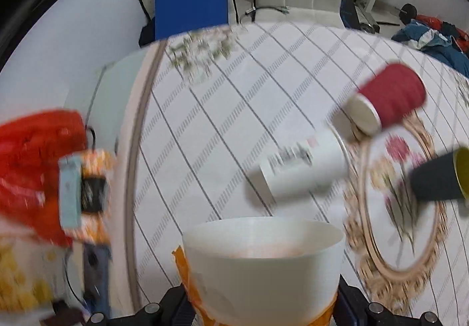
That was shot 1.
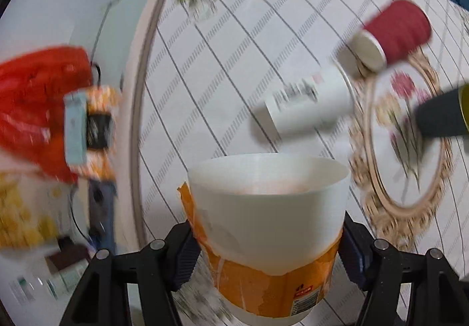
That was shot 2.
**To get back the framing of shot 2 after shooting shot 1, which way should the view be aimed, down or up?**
Down

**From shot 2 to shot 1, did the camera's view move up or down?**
Up

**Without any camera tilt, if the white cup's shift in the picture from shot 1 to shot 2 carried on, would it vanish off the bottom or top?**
Top

